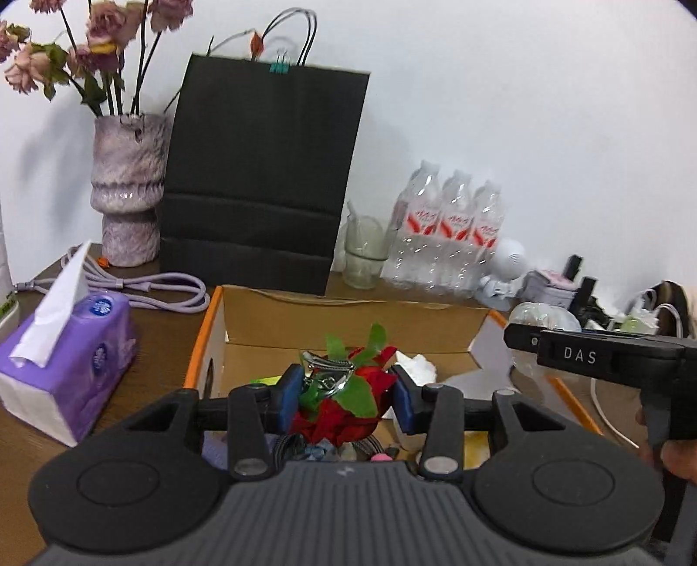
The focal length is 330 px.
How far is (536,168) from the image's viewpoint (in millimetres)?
539

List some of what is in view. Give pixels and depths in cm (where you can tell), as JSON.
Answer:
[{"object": "open cardboard box", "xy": [349, 318], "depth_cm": 35.5}, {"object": "red fabric flower", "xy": [344, 414], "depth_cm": 12.3}, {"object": "lilac cord", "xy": [144, 288]}, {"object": "purple tissue pack", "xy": [74, 357], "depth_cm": 17.4}, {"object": "black paper bag", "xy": [262, 174], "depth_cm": 39.9}, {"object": "metal clip", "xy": [327, 370], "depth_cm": 13.6}]

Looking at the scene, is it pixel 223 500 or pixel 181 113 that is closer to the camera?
pixel 223 500

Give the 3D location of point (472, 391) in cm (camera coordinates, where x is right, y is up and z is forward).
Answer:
(9.0, -7.2, 21.5)

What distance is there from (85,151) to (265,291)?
1.649 feet

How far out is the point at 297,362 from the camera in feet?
1.119

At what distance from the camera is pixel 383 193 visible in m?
0.542

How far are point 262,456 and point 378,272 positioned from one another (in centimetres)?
49.9

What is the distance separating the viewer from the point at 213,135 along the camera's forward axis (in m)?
0.365

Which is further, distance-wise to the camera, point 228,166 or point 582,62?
point 582,62

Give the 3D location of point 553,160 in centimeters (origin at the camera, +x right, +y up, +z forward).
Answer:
(41.9, 26.9, 53.1)

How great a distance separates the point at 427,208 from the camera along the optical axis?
0.509m

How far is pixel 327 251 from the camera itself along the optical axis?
45.5 cm

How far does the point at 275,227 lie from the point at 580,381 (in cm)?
51.9

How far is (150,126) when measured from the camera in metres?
0.355

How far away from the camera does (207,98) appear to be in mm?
343

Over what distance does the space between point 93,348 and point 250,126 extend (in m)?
0.321

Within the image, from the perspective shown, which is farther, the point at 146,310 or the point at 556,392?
the point at 146,310
